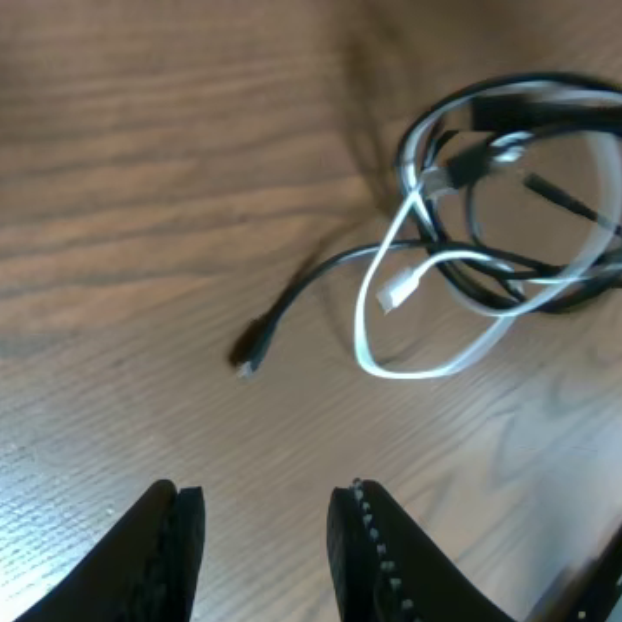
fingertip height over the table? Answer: ~5.7 inches
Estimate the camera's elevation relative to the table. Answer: ~8.6 inches
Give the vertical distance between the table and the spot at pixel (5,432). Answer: ~0.0 inches
